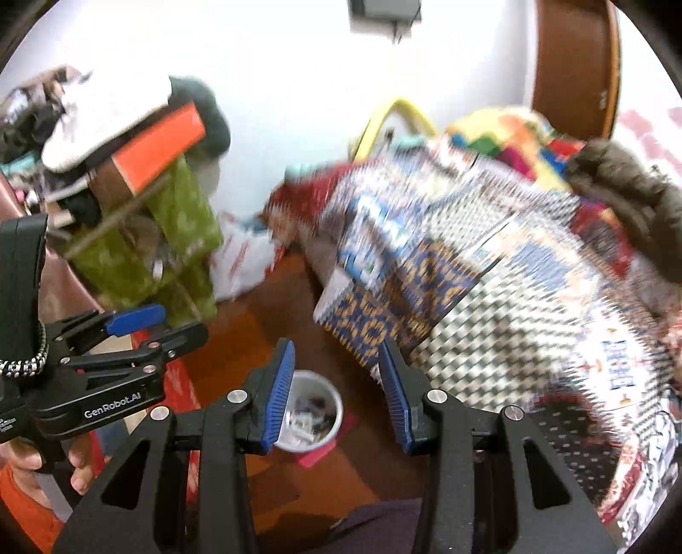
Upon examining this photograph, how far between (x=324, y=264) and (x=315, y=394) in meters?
0.362

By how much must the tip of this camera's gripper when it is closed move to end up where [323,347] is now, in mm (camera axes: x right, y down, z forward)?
(-33, 174, 692)

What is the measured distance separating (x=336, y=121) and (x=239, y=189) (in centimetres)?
56.4

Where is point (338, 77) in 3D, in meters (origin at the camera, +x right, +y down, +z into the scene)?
(0.023, -0.934, 0.936)

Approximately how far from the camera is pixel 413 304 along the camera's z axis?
0.397 meters

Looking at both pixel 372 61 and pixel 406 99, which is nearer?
pixel 372 61

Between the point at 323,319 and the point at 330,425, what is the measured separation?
0.363 meters

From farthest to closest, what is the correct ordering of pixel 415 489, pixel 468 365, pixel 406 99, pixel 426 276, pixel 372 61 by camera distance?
pixel 406 99 > pixel 372 61 > pixel 415 489 > pixel 426 276 > pixel 468 365

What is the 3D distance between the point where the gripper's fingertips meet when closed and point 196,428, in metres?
0.078

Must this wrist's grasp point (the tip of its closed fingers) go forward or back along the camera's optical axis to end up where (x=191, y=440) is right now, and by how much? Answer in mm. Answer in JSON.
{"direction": "back", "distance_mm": 67}

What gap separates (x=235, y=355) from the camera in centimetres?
82.8

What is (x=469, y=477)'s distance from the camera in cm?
4.6

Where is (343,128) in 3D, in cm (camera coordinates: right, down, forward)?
(5.0, -75.6, 114.1)

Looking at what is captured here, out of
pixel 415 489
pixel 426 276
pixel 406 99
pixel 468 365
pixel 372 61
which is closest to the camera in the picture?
pixel 468 365

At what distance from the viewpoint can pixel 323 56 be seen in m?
0.833

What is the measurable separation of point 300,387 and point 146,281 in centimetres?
51.0

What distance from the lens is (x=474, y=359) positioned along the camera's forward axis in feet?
1.072

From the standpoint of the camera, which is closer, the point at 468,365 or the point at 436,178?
the point at 468,365

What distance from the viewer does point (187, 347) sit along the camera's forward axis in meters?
0.148

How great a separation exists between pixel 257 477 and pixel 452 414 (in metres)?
0.753

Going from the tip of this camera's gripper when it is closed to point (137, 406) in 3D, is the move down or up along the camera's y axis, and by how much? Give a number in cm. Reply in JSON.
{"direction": "down", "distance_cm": 2.3}

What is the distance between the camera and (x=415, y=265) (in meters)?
0.397

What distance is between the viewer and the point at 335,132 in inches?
44.73

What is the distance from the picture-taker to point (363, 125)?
1.178m

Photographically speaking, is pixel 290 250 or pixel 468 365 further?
pixel 290 250

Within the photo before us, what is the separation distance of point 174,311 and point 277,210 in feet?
1.739

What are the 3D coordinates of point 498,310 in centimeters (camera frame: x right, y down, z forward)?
(23.5, 4.0, 32.1)
